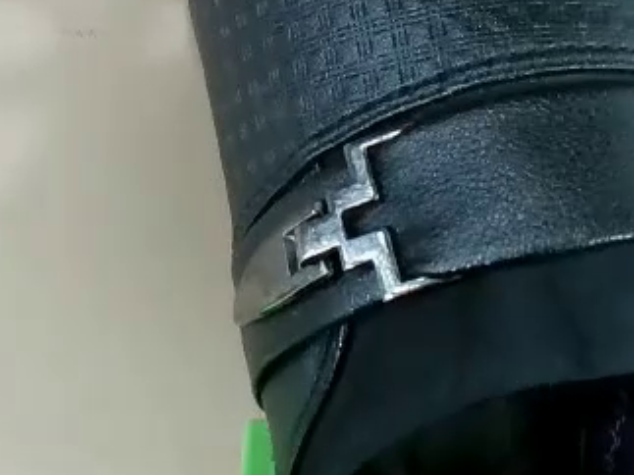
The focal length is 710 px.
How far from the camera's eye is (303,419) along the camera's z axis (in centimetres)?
9.8

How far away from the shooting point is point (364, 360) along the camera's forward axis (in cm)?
9.1

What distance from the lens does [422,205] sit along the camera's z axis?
0.088 m

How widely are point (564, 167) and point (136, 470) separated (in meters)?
0.152

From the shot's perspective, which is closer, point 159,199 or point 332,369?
point 332,369

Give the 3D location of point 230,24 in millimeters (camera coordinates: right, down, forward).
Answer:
(-13, -33, 107)

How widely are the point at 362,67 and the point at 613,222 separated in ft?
0.127

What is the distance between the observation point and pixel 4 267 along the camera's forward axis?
16.0 centimetres

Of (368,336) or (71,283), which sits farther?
(71,283)

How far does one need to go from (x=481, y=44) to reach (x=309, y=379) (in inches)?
2.01

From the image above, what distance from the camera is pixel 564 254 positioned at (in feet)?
0.274

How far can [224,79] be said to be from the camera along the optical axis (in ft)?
0.360

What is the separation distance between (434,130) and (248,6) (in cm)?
3.6

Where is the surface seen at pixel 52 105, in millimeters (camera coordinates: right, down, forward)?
(-59, -30, 149)

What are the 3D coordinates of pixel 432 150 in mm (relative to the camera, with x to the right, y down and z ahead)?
(15, -11, 89)

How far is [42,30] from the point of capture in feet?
0.467

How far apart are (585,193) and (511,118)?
0.044 feet

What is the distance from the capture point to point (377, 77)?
0.093 meters

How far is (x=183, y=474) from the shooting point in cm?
19.2

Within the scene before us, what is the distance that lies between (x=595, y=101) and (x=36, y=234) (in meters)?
0.126
